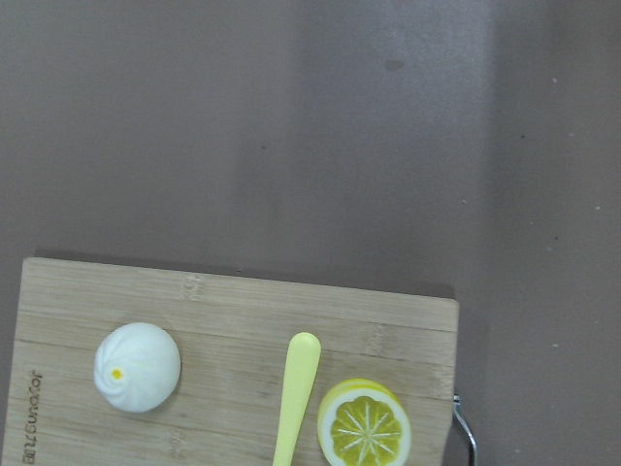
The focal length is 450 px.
Operator: What width must the gripper clear to close on the bun (m)? A rough figure will do. Tell me briefly.
Robot: That'd be about 0.06 m.
Operator: From where this photo was taken, how far away is the bun (m)? A rough figure will do. Tell me briefly.
Robot: About 0.29 m from the camera.
